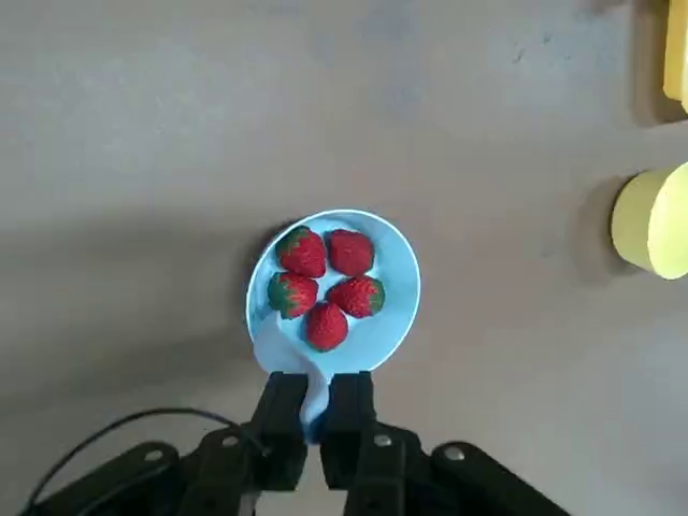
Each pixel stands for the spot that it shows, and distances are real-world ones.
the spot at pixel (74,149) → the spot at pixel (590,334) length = 51.2 cm.
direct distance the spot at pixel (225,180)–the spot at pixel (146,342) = 11.7 cm.
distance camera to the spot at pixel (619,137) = 42.1 cm.
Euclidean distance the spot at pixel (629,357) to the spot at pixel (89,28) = 61.9 cm.
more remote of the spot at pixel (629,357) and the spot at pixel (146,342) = The spot at pixel (629,357).
